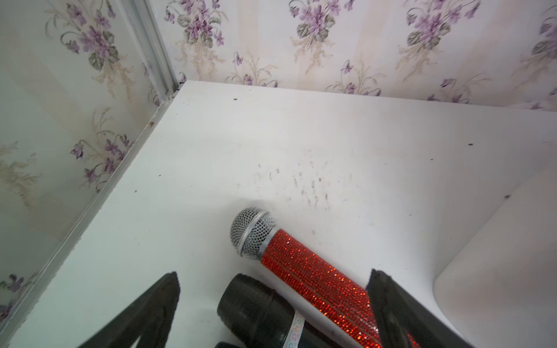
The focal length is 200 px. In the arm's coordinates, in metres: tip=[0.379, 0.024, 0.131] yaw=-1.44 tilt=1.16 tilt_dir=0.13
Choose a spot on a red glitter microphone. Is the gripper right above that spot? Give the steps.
Red glitter microphone: pixel (316, 280)
Spot straight below the gripper: (276, 307)
Gap right in the image ≈ 0.037 m
Gap up in the image ≈ 0.020 m
Image right, in the arm's axes = (cos(yaw), sin(yaw)) = (cos(-1.44), sin(-1.44)) = (0.130, -0.991)
Image up, in the arm's axes = (-sin(yaw), cos(yaw)) = (0.991, 0.130)
Move = gap right × image right + gap up × image up = 0.037 × (0.130, -0.991) + 0.020 × (0.991, 0.130) = (0.025, -0.034) m
Target = tip + move = (0.379, 0.024) + (0.025, -0.034) = (0.404, -0.010) m
Distance to move = √(0.025² + (-0.034)²) = 0.042 m
Lined up (within 0.02 m)? 0.042 ≥ 0.02, so no
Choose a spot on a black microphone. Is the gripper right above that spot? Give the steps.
Black microphone: pixel (256, 306)
Spot straight below the gripper: (276, 307)
Gap right in the image ≈ -0.016 m
Gap up in the image ≈ 0.000 m
Image right, in the arm's axes = (cos(yaw), sin(yaw)) = (cos(-1.44), sin(-1.44)) = (0.130, -0.991)
Image up, in the arm's axes = (-sin(yaw), cos(yaw)) = (0.991, 0.130)
Move = gap right × image right + gap up × image up = -0.016 × (0.130, -0.991) + 0.000 × (0.991, 0.130) = (-0.002, 0.016) m
Target = tip + move = (0.379, 0.024) + (-0.002, 0.016) = (0.377, 0.040) m
Distance to move = √((-0.002)² + 0.016²) = 0.016 m
Lined up (within 0.02 m)? 0.016 < 0.02, so yes
